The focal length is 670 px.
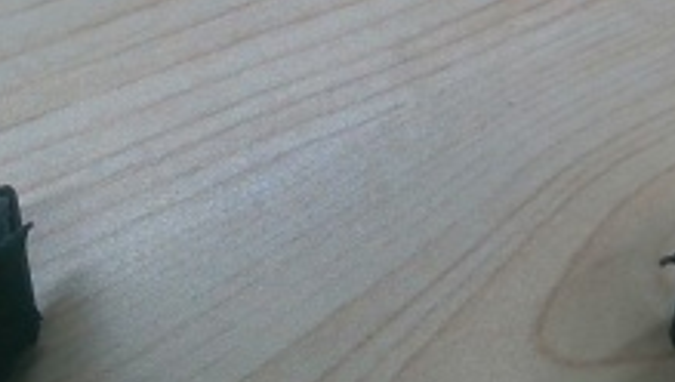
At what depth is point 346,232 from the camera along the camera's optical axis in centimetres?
10.2

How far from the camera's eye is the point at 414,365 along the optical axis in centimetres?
9.5

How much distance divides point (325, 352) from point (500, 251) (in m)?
0.031

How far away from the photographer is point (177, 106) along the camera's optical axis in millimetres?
109

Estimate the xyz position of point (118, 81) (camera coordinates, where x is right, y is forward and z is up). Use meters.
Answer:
(-0.036, 0.110, 0.018)

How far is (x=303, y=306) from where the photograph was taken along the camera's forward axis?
0.097 meters

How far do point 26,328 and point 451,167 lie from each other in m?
0.067

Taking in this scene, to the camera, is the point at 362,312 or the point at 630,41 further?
the point at 630,41

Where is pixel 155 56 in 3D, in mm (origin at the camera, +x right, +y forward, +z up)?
(-31, 112, 23)

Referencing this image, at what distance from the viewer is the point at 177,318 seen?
0.095 metres

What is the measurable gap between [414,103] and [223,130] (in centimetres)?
3.2

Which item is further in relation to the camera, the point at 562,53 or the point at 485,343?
the point at 562,53

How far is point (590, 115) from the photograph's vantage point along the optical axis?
0.374ft

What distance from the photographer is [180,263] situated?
99 mm

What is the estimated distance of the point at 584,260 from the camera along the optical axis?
10.4 centimetres

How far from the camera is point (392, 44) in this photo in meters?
0.117

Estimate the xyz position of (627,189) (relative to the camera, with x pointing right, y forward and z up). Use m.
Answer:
(0.046, 0.109, 0.000)

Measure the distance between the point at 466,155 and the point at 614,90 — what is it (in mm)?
29

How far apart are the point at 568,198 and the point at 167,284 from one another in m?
0.064

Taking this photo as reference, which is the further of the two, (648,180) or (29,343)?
(648,180)
